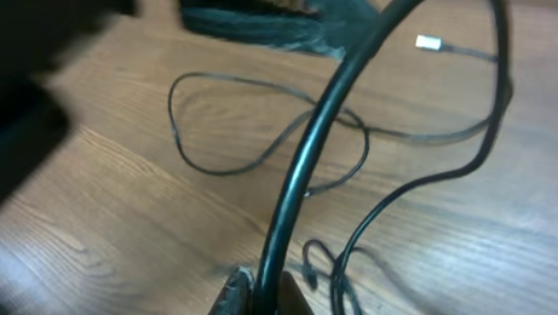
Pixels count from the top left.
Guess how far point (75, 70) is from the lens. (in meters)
0.752
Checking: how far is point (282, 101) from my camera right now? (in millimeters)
553
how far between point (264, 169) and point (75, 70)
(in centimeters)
47.7
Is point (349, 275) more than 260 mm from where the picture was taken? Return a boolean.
True
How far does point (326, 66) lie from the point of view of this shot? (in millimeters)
546
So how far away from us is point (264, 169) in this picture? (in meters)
0.529
